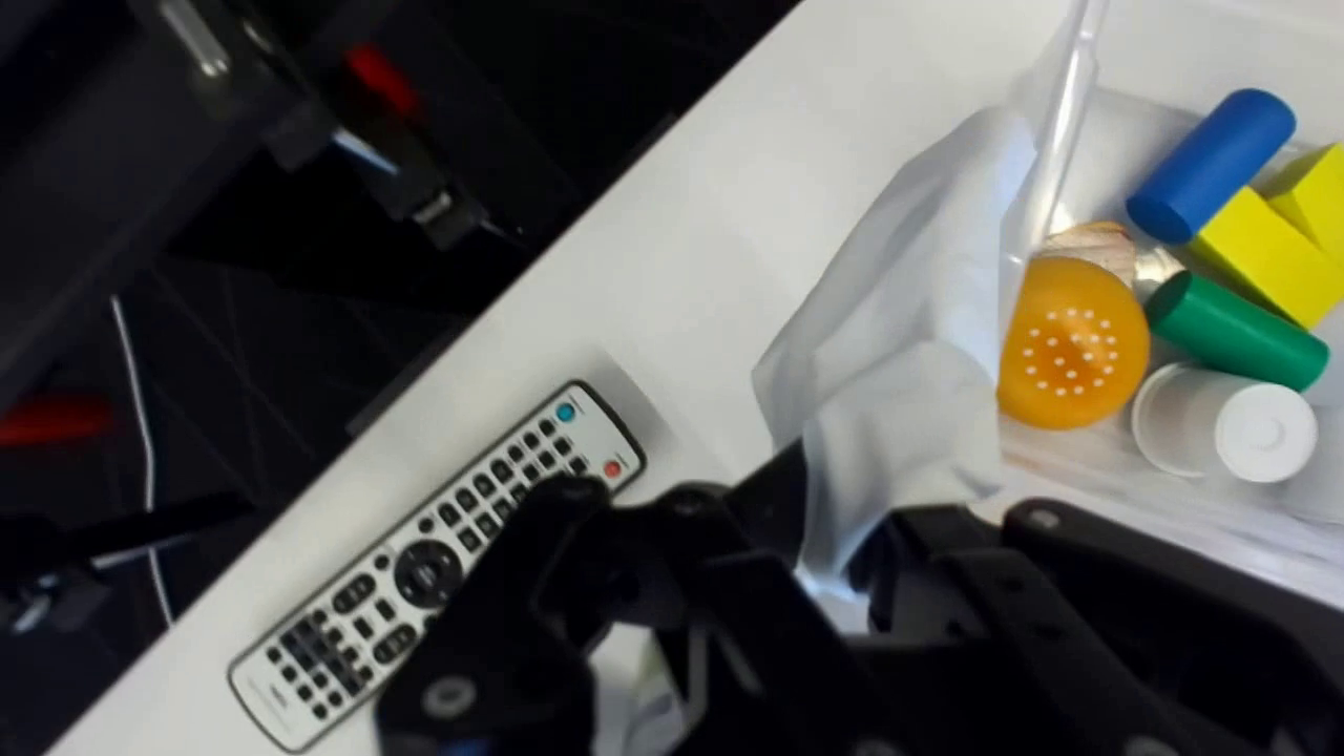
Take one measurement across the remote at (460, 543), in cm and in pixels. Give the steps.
True size ≈ 20.9 cm
Edges: (250, 717), (617, 414)
Apparent size = √((617 - 250)² + (717 - 414)²) = 476 px
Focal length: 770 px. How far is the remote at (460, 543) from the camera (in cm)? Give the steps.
Distance = focal length · true size / apparent size = 770 · 20.9 / 476 = 33.8 cm
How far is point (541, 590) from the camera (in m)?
0.102
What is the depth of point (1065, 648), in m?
0.083
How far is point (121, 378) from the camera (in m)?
1.218
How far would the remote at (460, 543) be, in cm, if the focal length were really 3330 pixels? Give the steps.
Distance = focal length · true size / apparent size = 3330 · 20.9 / 476 = 146.2 cm
